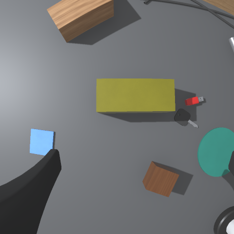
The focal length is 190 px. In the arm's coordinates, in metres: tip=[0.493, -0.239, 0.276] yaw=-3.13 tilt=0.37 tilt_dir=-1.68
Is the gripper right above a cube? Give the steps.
Cube: pixel (160, 179)
Spot straight below the gripper: (126, 134)
Gap right in the picture: about 0.053 m
Gap up in the picture: about -0.072 m
Picture right, in the arm's axes = (cos(yaw), sin(yaw)) = (cos(-3.13), sin(-3.13)) = (-1.000, -0.012)
Picture up, in the arm's axes = (-sin(yaw), cos(yaw)) = (0.012, -1.000)
Move = gap right * picture right + gap up * picture up = 0.053 * (-1.000, -0.012) + (-0.072) * (0.012, -1.000) = (-0.054, 0.071) m
Goal = tip + move = (0.493, -0.239) + (-0.054, 0.071) = (0.439, -0.168) m
Length of the move = sqrt((-0.054)^2 + 0.071^2) = 0.089 m
Lined up (within 0.02 m)? 0.089 >= 0.02, so no
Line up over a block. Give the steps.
Block: pixel (135, 95)
Spot straight below the gripper: (126, 134)
Gap right in the picture: about 0.008 m
Gap up in the picture: about 0.062 m
Picture right, in the arm's axes = (cos(yaw), sin(yaw)) = (cos(-3.13), sin(-3.13)) = (-1.000, -0.012)
Picture up, in the arm's axes = (-sin(yaw), cos(yaw)) = (0.012, -1.000)
Move = gap right * picture right + gap up * picture up = 0.008 * (-1.000, -0.012) + 0.062 * (0.012, -1.000) = (-0.007, -0.062) m
Goal = tip + move = (0.493, -0.239) + (-0.007, -0.062) = (0.486, -0.301) m
Length of the move = sqrt((-0.007)^2 + (-0.062)^2) = 0.062 m
Lined up to begin with (within 0.02 m)? 0.062 >= 0.02, so no
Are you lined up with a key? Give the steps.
Key: pixel (184, 118)
Spot straight below the gripper: (126, 134)
Gap right in the picture: about 0.106 m
Gap up in the picture: about 0.031 m
Picture right, in the arm's axes = (cos(yaw), sin(yaw)) = (cos(-3.13), sin(-3.13)) = (-1.000, -0.012)
Picture up, in the arm's axes = (-sin(yaw), cos(yaw)) = (0.012, -1.000)
Move = gap right * picture right + gap up * picture up = 0.106 * (-1.000, -0.012) + 0.031 * (0.012, -1.000) = (-0.106, -0.032) m
Goal = tip + move = (0.493, -0.239) + (-0.106, -0.032) = (0.387, -0.271) m
Length of the move = sqrt((-0.106)^2 + (-0.032)^2) = 0.111 m
Lined up (within 0.02 m)? 0.111 >= 0.02, so no
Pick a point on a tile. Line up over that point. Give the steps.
Tile: pixel (41, 141)
Spot straight below the gripper: (126, 134)
Gap right in the picture: about -0.160 m
Gap up in the picture: about -0.017 m
Picture right, in the arm's axes = (cos(yaw), sin(yaw)) = (cos(-3.13), sin(-3.13)) = (-1.000, -0.012)
Picture up, in the arm's axes = (-sin(yaw), cos(yaw)) = (0.012, -1.000)
Move = gap right * picture right + gap up * picture up = -0.160 * (-1.000, -0.012) + (-0.017) * (0.012, -1.000) = (0.160, 0.019) m
Goal = tip + move = (0.493, -0.239) + (0.160, 0.019) = (0.653, -0.220) m
Length of the move = sqrt(0.160^2 + 0.019^2) = 0.161 m
Lined up to begin with (within 0.02 m)? 0.161 >= 0.02, so no
